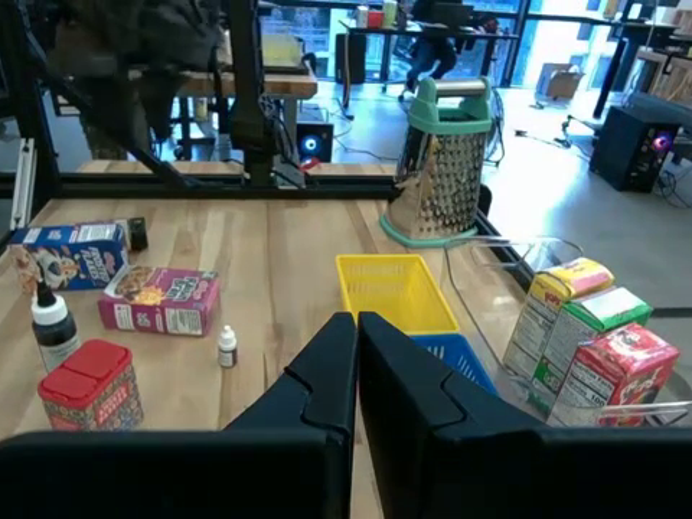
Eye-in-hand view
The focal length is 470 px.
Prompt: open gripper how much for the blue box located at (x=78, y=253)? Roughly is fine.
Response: Approx. 8 cm

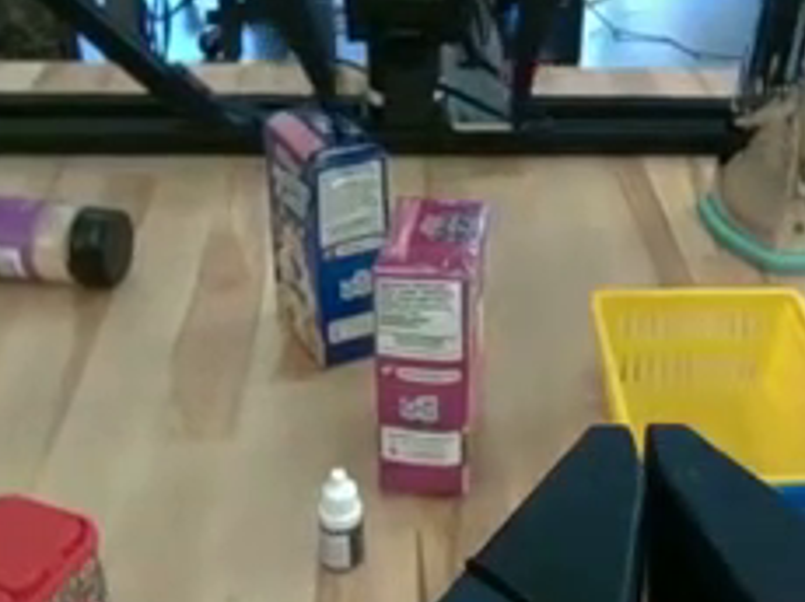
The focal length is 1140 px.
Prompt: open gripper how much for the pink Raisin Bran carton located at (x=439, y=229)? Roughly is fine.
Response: Approx. 4 cm

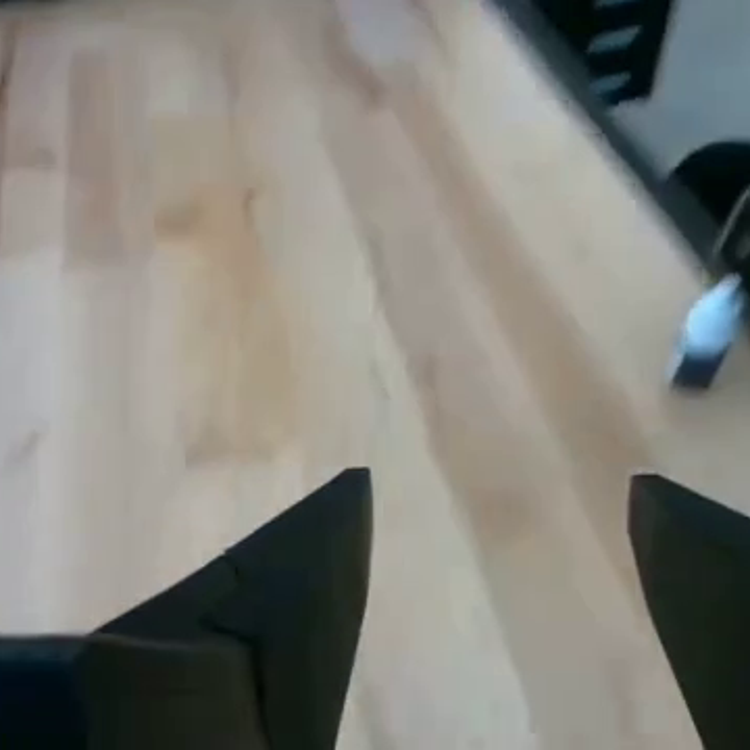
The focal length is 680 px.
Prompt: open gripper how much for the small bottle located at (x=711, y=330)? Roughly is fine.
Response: Approx. 2 cm

